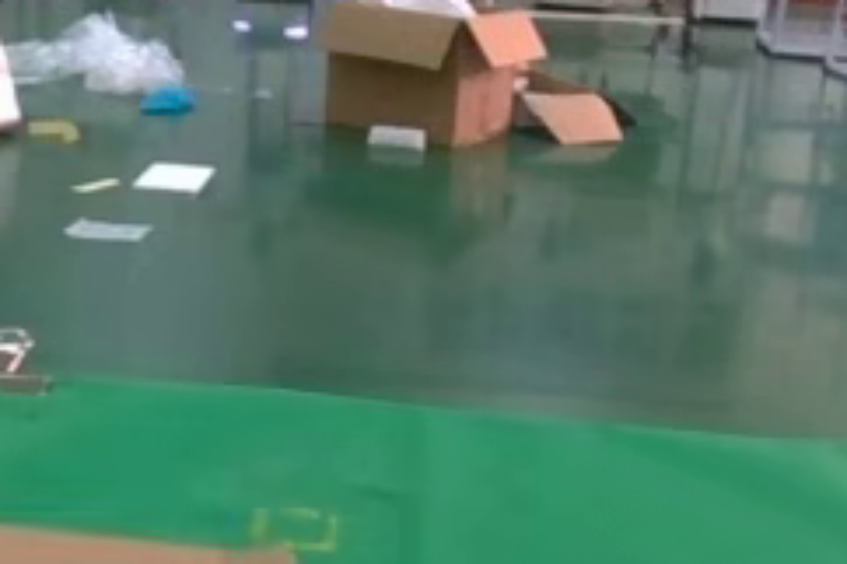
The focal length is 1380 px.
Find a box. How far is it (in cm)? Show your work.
Pixel: (432, 71)
Edge pixels: (330, 67), (515, 83)
Apparent span = √((515 − 330)² + (83 − 67)²) = 186 px
Real span ≈ 56.3 cm
Depth = focal length × real span ÷ apparent span = 1380 × 56.3 ÷ 186 = 417.7 cm
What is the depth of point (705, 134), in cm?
432.6
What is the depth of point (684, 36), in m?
5.439
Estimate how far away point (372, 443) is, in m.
0.716
